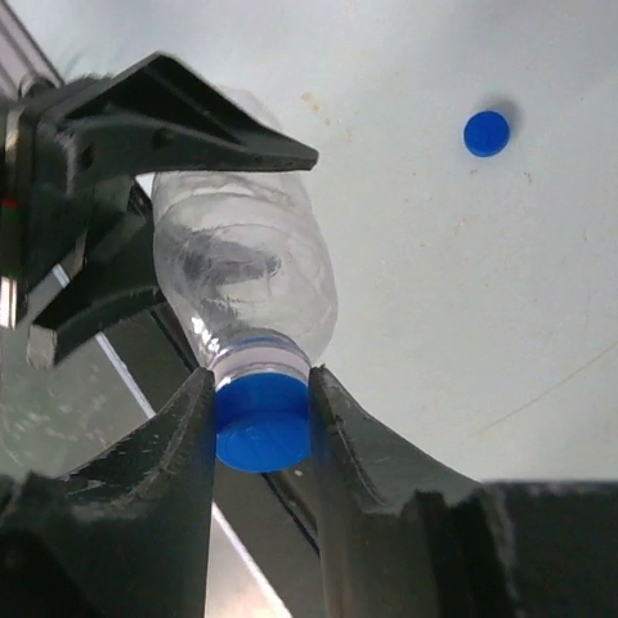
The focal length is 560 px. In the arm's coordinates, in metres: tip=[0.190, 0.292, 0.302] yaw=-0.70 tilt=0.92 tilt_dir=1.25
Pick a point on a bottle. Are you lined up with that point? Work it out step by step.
Bottle: at (243, 269)
Where the gripper would land if it went straight down: (263, 376)
Gap right in the image ≈ -0.018 m
Gap up in the image ≈ 0.029 m
Image right, in the arm's axes = (cos(yaw), sin(yaw)) = (cos(-0.70), sin(-0.70)) = (0.765, -0.644)
Image up, in the arm's axes = (-sin(yaw), cos(yaw)) = (0.644, 0.765)
Move = gap right × image right + gap up × image up = -0.018 × (0.765, -0.644) + 0.029 × (0.644, 0.765) = (0.005, 0.034) m
Goal = tip + move = (0.190, 0.292) + (0.005, 0.034) = (0.195, 0.326) m
Distance to move = √(0.005² + 0.034²) = 0.034 m
Lined up (within 0.02 m)? 0.034 ≥ 0.02, so no
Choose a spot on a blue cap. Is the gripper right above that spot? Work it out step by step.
Blue cap: at (263, 431)
Where the gripper would land if it went straight down: (263, 376)
Gap right in the image ≈ 0.002 m
Gap up in the image ≈ -0.014 m
Image right, in the arm's axes = (cos(yaw), sin(yaw)) = (cos(-0.70), sin(-0.70)) = (0.765, -0.644)
Image up, in the arm's axes = (-sin(yaw), cos(yaw)) = (0.644, 0.765)
Move = gap right × image right + gap up × image up = 0.002 × (0.765, -0.644) + (-0.014) × (0.644, 0.765) = (-0.007, -0.012) m
Goal = tip + move = (0.190, 0.292) + (-0.007, -0.012) = (0.183, 0.280) m
Distance to move = √((-0.007)² + (-0.012)²) = 0.014 m
Lined up (within 0.02 m)? 0.014 < 0.02, so yes
